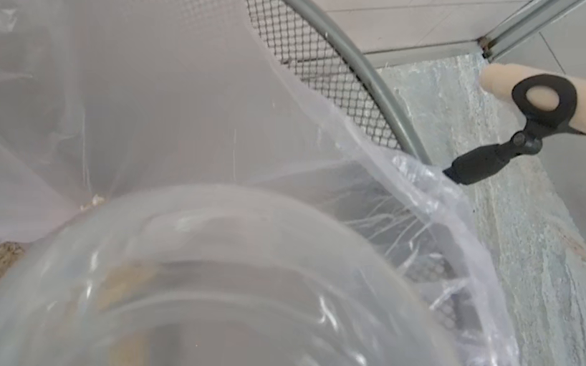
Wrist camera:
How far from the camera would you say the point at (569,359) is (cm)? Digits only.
61.3
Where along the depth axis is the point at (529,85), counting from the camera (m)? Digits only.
0.404
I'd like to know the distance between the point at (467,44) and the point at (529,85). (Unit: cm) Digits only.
34.4
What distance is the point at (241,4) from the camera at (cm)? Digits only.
20.3
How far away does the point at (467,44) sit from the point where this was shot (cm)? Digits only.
72.2
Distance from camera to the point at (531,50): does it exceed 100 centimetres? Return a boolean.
False
